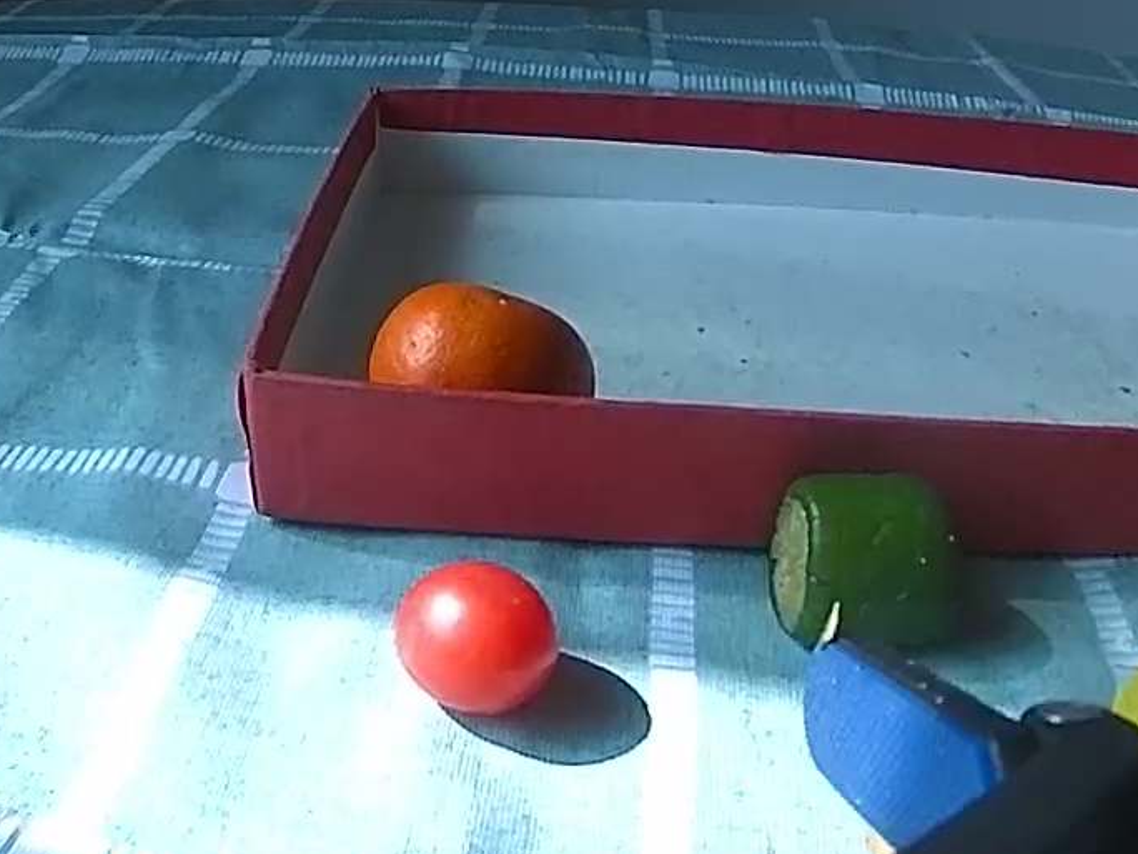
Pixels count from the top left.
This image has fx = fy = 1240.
If the orange at <453, 335> stays put, which way does the red box at <1055, 290> go to reach it, right or left?
Left
With fingers that open to 1.1 centimetres, is the red cherry tomato at <473, 628> too wide for the gripper to close around it?
Yes
In camera-relative terms, what left/right, up/down and forward/back movement carries the orange at <453, 335> to the position of the cucumber stub at <860, 545>?
Right: 7.0 centimetres; down: 3.7 centimetres; back: 3.4 centimetres
Which direction, right or left, would a robot push the cucumber stub to get it to the red cherry tomato at <473, 628>?
Left
Within the camera frame, is the red box at <1055, 290> situated up or down from the cucumber stub?
Up
In screen terms, is the orange at <453, 335> up or down from the red cherry tomato at <473, 628>?
Up
The orange at <453, 335> narrower than 0.8 centimetres?
No
Against the red cherry tomato at <473, 628>, is the red box at <1055, 290> farther from or nearer to the camera? Reply farther or closer.
Farther
